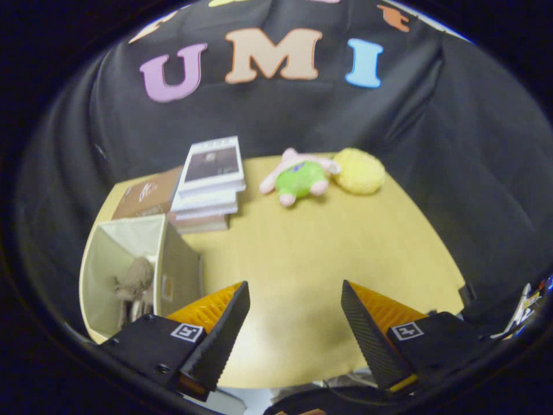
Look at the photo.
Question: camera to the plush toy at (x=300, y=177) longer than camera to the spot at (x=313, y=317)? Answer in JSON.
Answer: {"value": true}

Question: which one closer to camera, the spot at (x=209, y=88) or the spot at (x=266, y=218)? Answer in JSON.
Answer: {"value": "spot at (x=266, y=218)"}

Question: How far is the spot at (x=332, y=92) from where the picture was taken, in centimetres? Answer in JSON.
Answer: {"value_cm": 62.3}

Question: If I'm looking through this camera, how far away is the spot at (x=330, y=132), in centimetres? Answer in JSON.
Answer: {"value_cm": 76.7}

